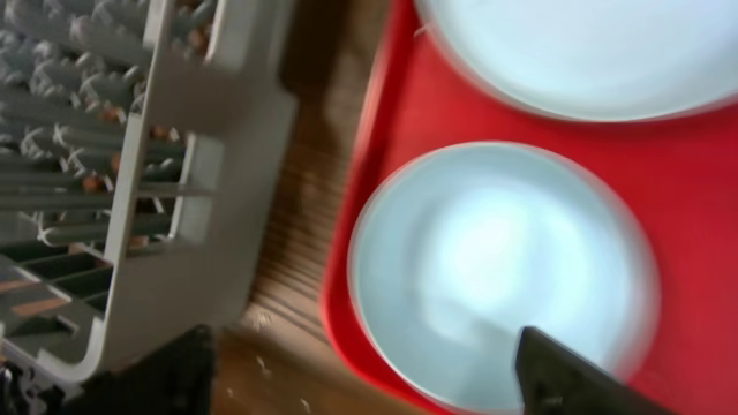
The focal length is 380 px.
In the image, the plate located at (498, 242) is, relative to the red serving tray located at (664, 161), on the left.
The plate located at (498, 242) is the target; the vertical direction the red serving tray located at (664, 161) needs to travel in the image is down.
